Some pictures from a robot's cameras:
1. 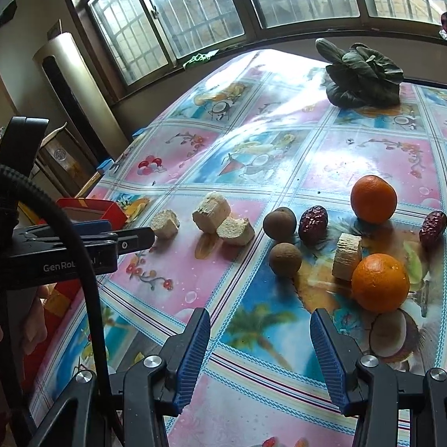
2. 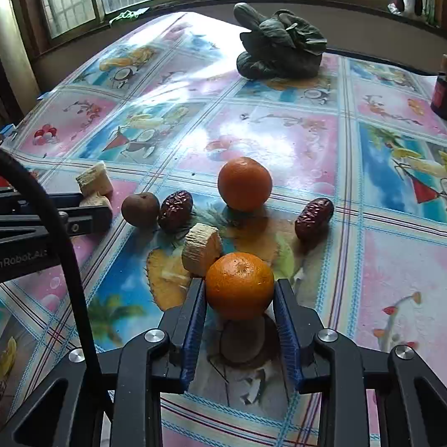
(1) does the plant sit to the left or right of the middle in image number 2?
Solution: left
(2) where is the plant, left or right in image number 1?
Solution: right
